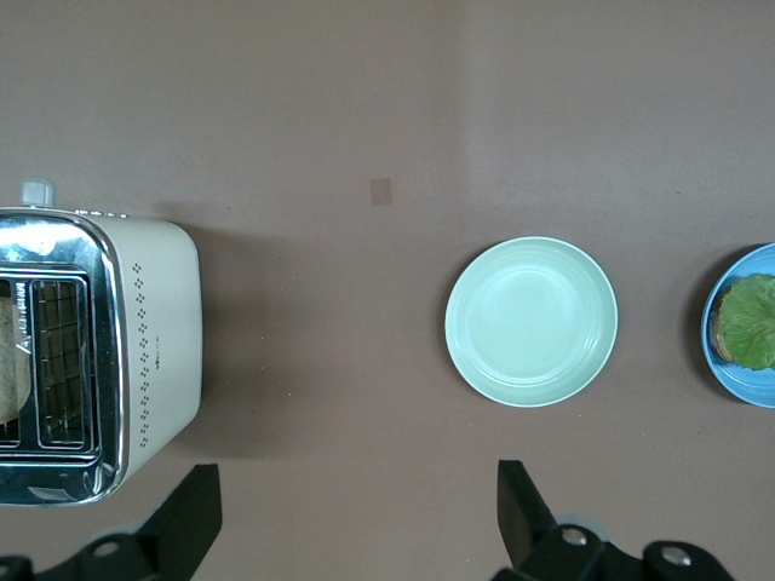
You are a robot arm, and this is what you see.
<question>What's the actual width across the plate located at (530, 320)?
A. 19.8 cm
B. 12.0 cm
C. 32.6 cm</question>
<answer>A.</answer>
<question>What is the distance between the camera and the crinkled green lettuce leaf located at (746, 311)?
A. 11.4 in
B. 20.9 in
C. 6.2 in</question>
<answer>B.</answer>
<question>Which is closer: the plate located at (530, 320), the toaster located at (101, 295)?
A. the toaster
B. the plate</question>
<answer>A.</answer>
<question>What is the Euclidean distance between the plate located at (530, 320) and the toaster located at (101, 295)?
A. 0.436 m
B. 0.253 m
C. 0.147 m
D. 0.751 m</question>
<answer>A.</answer>
